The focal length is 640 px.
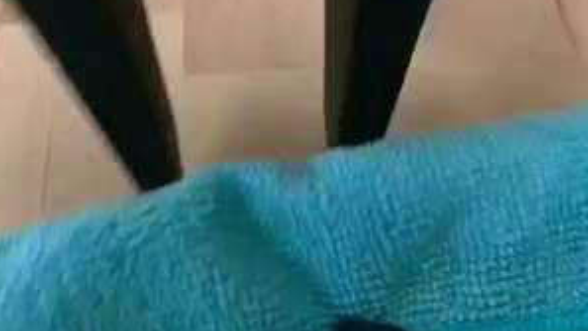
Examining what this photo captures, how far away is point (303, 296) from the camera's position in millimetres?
100

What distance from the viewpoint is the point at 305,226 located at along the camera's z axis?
103mm

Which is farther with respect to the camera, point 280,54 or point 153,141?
point 280,54

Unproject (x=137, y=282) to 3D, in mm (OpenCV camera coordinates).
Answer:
(-24, 18, 96)

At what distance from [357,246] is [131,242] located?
3.5 centimetres

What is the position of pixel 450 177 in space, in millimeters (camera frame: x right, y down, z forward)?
(26, 2, 106)

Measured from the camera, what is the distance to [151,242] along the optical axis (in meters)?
0.099

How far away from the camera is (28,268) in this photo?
96 millimetres

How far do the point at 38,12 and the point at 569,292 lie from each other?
92mm

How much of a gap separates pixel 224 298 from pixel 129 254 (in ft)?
0.053

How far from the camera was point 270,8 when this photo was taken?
0.503 feet

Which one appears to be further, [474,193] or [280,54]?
[280,54]

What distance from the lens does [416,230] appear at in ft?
0.337

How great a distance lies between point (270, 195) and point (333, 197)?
0.034 ft

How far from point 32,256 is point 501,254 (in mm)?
73

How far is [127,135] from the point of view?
0.356 ft

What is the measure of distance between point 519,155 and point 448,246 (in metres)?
0.021

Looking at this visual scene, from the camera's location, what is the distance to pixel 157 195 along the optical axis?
103 mm

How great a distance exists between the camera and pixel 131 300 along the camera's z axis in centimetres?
9.6

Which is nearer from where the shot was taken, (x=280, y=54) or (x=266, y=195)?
(x=266, y=195)

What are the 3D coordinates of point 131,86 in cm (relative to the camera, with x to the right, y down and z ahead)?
(-2.6, -1.2, 10.5)
